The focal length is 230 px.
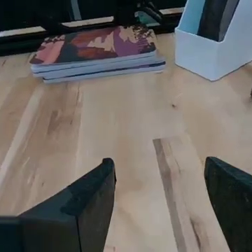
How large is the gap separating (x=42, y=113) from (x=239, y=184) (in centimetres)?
31.1

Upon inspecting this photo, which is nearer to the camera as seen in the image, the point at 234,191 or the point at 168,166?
the point at 234,191

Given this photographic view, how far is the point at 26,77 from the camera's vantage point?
434 millimetres

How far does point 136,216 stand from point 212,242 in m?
0.066

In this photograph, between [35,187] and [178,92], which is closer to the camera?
[35,187]

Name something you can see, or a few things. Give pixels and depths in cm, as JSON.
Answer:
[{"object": "white file box", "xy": [243, 31], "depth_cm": 32.6}]

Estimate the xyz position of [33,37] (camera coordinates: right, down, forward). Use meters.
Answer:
(-0.213, -0.205, 0.537)

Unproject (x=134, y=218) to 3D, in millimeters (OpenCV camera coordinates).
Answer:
(8, 82, 200)

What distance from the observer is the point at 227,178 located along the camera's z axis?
81mm

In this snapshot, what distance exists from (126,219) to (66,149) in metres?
0.118

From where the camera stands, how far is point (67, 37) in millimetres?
479

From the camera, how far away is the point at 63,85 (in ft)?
1.285

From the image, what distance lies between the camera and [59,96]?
36.8 cm

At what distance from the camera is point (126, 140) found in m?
0.274

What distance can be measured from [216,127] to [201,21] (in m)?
0.188

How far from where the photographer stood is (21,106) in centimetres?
36.1

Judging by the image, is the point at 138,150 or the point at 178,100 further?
the point at 178,100

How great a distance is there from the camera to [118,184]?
22.9cm
